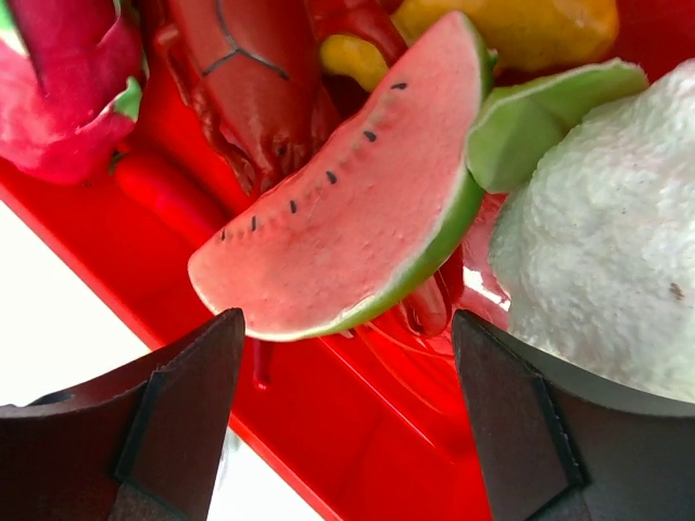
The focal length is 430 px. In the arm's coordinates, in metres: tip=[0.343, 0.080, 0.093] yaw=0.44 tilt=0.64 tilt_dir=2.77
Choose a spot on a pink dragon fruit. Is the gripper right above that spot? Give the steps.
Pink dragon fruit: pixel (54, 87)
Going straight down, the gripper lands at: (346, 320)
Offset right in the picture ≈ -0.143 m
Offset up in the picture ≈ 0.076 m
Picture right, in the arm's axes = (cos(yaw), sin(yaw)) = (cos(0.44), sin(0.44)) = (0.905, 0.426)
Picture up, in the arm's axes = (-sin(yaw), cos(yaw)) = (-0.426, 0.905)
Move = offset right × picture right + offset up × picture up = -0.143 × (0.905, 0.426) + 0.076 × (-0.426, 0.905) = (-0.162, 0.008) m
Target = tip + move = (0.343, 0.080) + (-0.162, 0.008) = (0.181, 0.088) m
Distance to move = √((-0.162)² + 0.008²) = 0.162 m
Lined up (within 0.02 m)? 0.162 ≥ 0.02, so no
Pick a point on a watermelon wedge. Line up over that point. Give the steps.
Watermelon wedge: pixel (348, 228)
Going straight down, the gripper lands at: (346, 320)
Offset right in the picture ≈ -0.004 m
Offset up in the picture ≈ 0.029 m
Picture right, in the arm's axes = (cos(yaw), sin(yaw)) = (cos(0.44), sin(0.44)) = (0.905, 0.426)
Picture up, in the arm's axes = (-sin(yaw), cos(yaw)) = (-0.426, 0.905)
Move = offset right × picture right + offset up × picture up = -0.004 × (0.905, 0.426) + 0.029 × (-0.426, 0.905) = (-0.016, 0.025) m
Target = tip + move = (0.343, 0.080) + (-0.016, 0.025) = (0.327, 0.105) m
Distance to move = √((-0.016)² + 0.025²) = 0.030 m
Lined up before moving (within 0.02 m)? 0.030 ≥ 0.02, so no
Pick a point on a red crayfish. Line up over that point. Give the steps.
Red crayfish: pixel (255, 76)
Going straight down, the gripper lands at: (346, 320)
Offset right in the picture ≈ -0.050 m
Offset up in the picture ≈ 0.079 m
Picture right, in the arm's axes = (cos(yaw), sin(yaw)) = (cos(0.44), sin(0.44)) = (0.905, 0.426)
Picture up, in the arm's axes = (-sin(yaw), cos(yaw)) = (-0.426, 0.905)
Move = offset right × picture right + offset up × picture up = -0.050 × (0.905, 0.426) + 0.079 × (-0.426, 0.905) = (-0.079, 0.050) m
Target = tip + move = (0.343, 0.080) + (-0.079, 0.050) = (0.264, 0.130) m
Distance to move = √((-0.079)² + 0.050²) = 0.093 m
Lined up before moving (within 0.02 m)? 0.093 ≥ 0.02, so no
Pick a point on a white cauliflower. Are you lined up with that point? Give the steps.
White cauliflower: pixel (608, 239)
Going straight down, the gripper lands at: (346, 320)
Offset right in the picture ≈ 0.073 m
Offset up in the picture ≈ 0.040 m
Picture right, in the arm's axes = (cos(yaw), sin(yaw)) = (cos(0.44), sin(0.44)) = (0.905, 0.426)
Picture up, in the arm's axes = (-sin(yaw), cos(yaw)) = (-0.426, 0.905)
Move = offset right × picture right + offset up × picture up = 0.073 × (0.905, 0.426) + 0.040 × (-0.426, 0.905) = (0.049, 0.067) m
Target = tip + move = (0.343, 0.080) + (0.049, 0.067) = (0.392, 0.147) m
Distance to move = √(0.049² + 0.067²) = 0.083 m
Lined up (within 0.02 m)? 0.083 ≥ 0.02, so no
